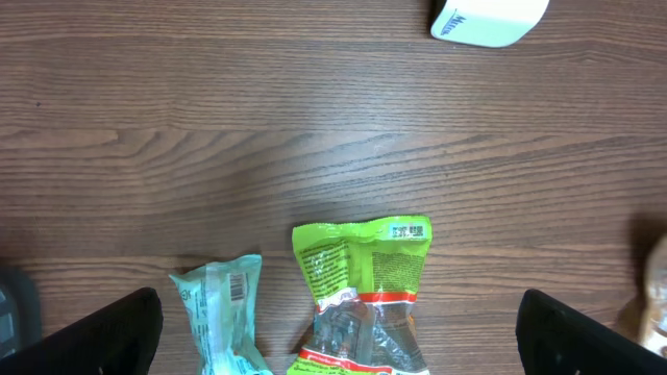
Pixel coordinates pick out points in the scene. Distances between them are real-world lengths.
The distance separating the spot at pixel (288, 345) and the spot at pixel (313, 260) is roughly 0.103 m.
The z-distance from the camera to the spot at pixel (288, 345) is 0.350 m.
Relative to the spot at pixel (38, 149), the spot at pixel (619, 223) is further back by 0.056 m.
